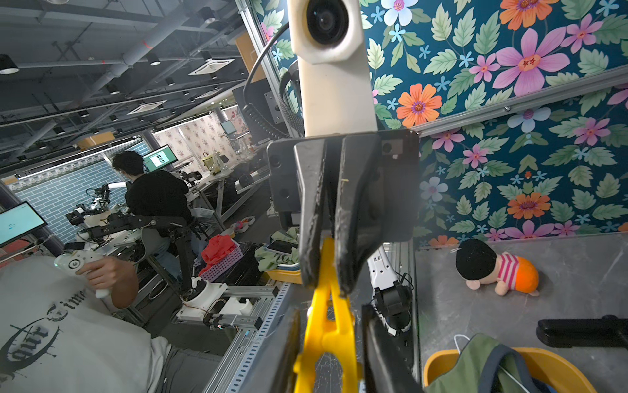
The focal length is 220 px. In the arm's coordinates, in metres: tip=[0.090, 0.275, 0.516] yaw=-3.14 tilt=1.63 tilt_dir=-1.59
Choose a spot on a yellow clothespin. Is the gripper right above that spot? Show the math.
Yellow clothespin: pixel (337, 343)
Where the gripper would land: (325, 317)
Gap right in the picture ≈ 0.007 m
Gap up in the picture ≈ -0.017 m
Picture right, in the arm's axes = (cos(yaw), sin(yaw)) = (cos(-3.14), sin(-3.14)) = (-1.000, -0.002)
Picture up, in the arm's axes = (-sin(yaw), cos(yaw)) = (0.002, -1.000)
Move = gap right × picture right + gap up × picture up = 0.007 × (-1.000, -0.002) + (-0.017) × (0.002, -1.000) = (-0.007, 0.017) m
Target = tip + move = (0.090, 0.275) + (-0.007, 0.017) = (0.083, 0.292) m
Distance to move = √((-0.007)² + 0.017²) = 0.018 m
Lined up (within 0.02 m)? 0.018 < 0.02, so yes
